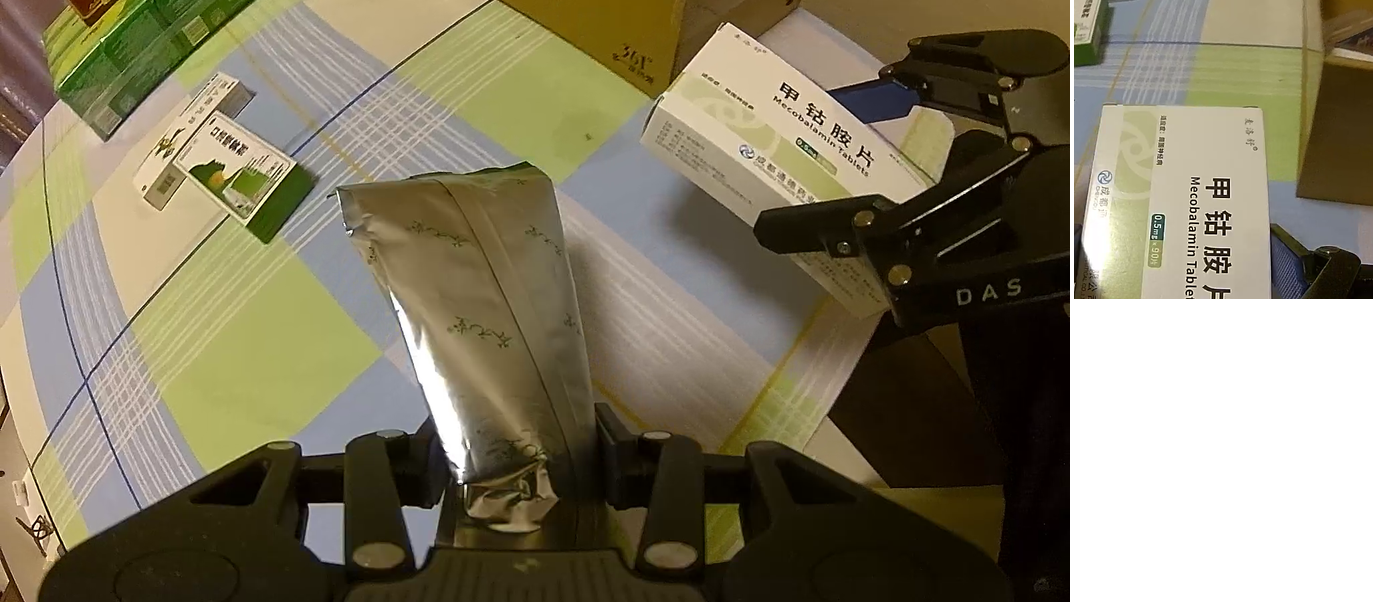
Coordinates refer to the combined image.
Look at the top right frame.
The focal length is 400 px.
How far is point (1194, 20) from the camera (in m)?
0.45
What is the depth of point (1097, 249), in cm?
12.3
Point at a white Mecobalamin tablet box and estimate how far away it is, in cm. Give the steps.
Position in the image: (1180, 220)
Endpoints: (1084, 223), (1269, 227)
Size in the image = sqrt((1269 - 1084)^2 + (227 - 223)^2) = 185 px
Real size: about 6.0 cm
Depth = focal length * real size / size in the image = 400 * 6.0 / 185 = 13.0 cm
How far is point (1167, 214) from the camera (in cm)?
12.7
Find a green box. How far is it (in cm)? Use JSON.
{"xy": [1076, 28], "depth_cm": 41.3}
